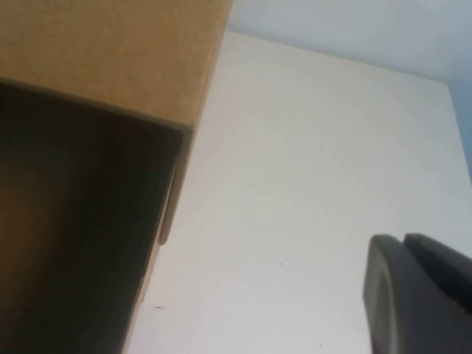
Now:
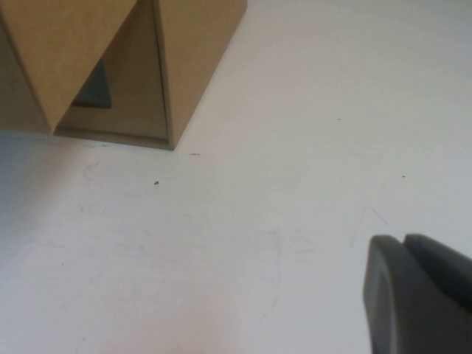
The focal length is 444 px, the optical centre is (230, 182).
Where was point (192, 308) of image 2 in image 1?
out of view
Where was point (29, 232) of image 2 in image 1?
out of view
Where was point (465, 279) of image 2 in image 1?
on the gripper
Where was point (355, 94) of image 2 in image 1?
[302, 234]
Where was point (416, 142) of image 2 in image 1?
[340, 308]
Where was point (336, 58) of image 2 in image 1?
[293, 176]
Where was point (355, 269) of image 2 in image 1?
out of view
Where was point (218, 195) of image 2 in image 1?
out of view
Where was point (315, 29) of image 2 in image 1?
[279, 121]
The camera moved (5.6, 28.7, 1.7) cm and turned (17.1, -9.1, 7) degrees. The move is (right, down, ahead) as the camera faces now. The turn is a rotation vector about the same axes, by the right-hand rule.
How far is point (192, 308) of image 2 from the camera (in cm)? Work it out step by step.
In image 1: out of view, so can't triangulate
Depth by eye: about 26.0 cm
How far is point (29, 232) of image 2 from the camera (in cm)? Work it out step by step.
In image 1: out of view, so can't triangulate
Depth by eye: about 31.0 cm
